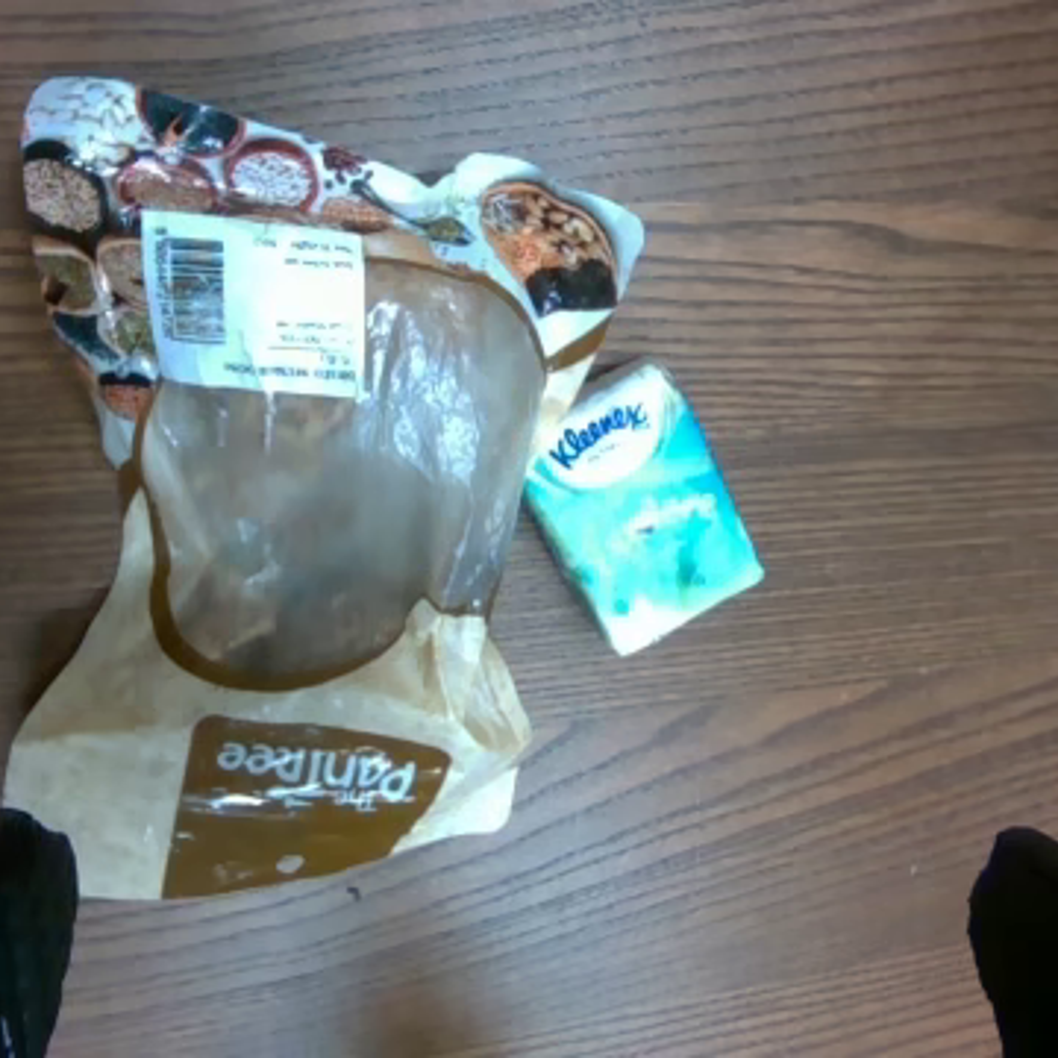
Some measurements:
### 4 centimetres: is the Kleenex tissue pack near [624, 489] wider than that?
yes

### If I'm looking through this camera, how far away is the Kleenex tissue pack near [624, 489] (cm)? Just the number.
27.3

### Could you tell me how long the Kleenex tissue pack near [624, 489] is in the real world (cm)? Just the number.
7.4

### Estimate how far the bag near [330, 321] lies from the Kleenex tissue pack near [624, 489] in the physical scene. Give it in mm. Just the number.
97

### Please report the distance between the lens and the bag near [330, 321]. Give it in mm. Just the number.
222

